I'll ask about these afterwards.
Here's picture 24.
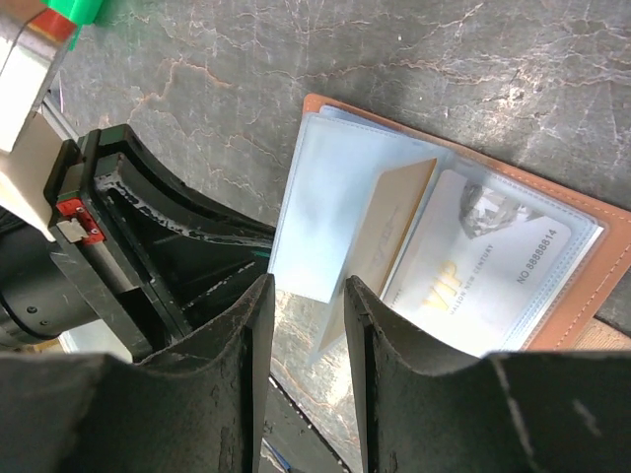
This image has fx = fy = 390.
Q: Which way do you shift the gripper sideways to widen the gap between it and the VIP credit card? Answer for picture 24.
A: left
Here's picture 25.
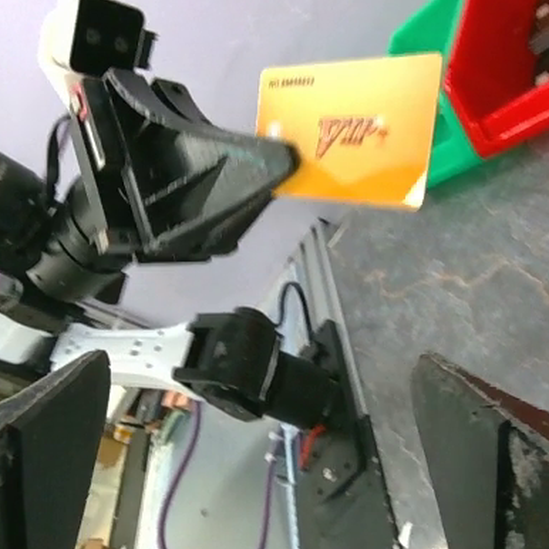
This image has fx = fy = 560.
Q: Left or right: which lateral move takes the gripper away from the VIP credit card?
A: left
